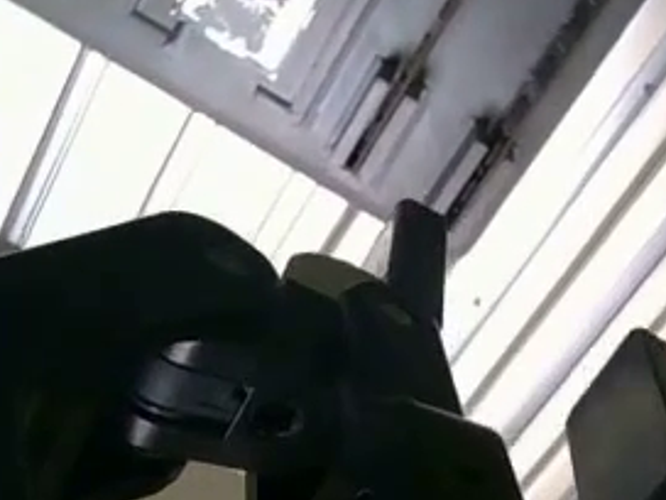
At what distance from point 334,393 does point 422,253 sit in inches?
1.31

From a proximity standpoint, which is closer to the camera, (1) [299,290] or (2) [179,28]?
(1) [299,290]

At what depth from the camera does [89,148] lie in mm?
357

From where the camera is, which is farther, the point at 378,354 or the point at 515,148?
the point at 515,148

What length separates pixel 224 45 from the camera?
317 mm

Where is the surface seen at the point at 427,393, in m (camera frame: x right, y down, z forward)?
(0.010, 0.015, 0.103)

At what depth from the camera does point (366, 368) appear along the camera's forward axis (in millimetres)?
104

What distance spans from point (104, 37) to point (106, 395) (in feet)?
0.84

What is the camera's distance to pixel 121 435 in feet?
0.32

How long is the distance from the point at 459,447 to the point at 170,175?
27.8 centimetres

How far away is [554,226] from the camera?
34.2 centimetres

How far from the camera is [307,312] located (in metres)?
0.11

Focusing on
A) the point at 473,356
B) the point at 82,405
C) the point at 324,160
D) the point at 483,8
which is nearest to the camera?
the point at 82,405

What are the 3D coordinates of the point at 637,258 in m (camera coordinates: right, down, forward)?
(0.110, 0.003, 0.342)

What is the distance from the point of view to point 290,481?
0.11 metres

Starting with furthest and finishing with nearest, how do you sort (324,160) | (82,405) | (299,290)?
(324,160)
(299,290)
(82,405)

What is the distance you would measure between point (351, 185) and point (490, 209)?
49mm

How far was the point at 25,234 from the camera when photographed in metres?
0.38

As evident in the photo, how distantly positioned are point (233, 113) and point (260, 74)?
0.059 ft

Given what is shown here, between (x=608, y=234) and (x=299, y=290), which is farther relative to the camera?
(x=608, y=234)

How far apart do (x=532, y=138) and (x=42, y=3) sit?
0.16 meters

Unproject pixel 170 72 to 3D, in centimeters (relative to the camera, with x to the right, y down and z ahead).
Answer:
(-5.1, -5.7, 33.2)

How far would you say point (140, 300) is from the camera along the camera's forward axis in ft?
0.33
